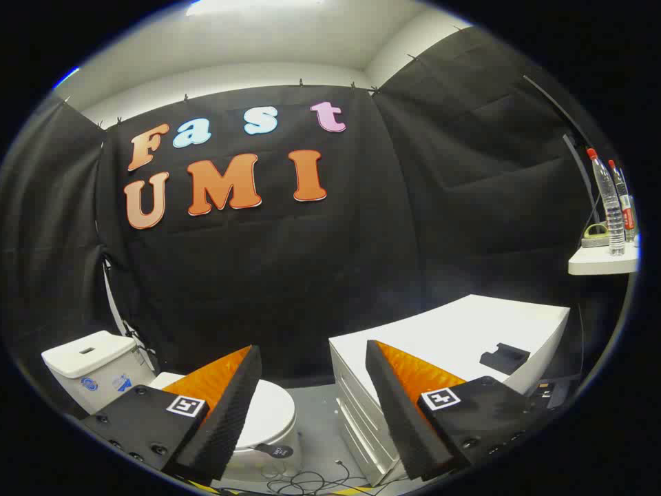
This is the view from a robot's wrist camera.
> Find the depth of the surface at <279, 253>.
1181 millimetres
> Find the depth of the surface at <160, 311>.
1080 millimetres
> Find the depth of the surface at <372, 149>.
1293 millimetres
> Find the depth of the surface at <330, 168>.
1229 millimetres
> Find the depth of the surface at <443, 187>.
1104 millimetres
> Find the depth of the surface at <199, 263>.
1100 millimetres
